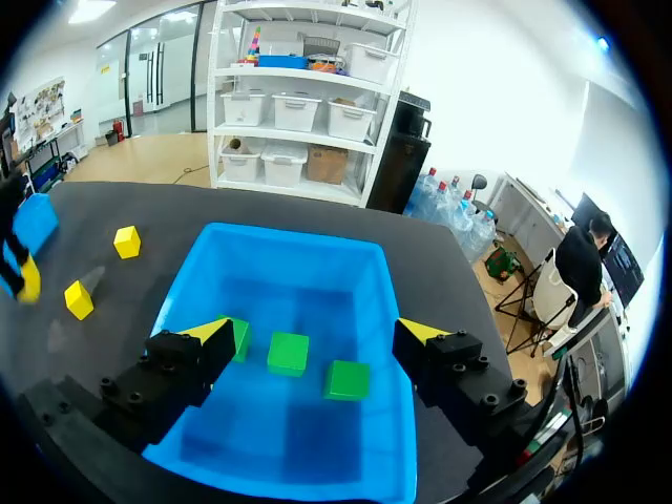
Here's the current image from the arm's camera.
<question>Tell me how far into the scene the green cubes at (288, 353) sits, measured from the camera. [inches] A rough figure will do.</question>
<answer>6</answer>
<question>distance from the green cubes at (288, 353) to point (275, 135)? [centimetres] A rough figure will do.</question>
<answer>134</answer>
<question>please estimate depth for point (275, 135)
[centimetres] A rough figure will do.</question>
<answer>123</answer>
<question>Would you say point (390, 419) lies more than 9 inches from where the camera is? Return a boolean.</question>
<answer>false</answer>
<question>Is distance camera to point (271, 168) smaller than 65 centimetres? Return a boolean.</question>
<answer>false</answer>
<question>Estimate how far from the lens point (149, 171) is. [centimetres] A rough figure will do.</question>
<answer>173</answer>
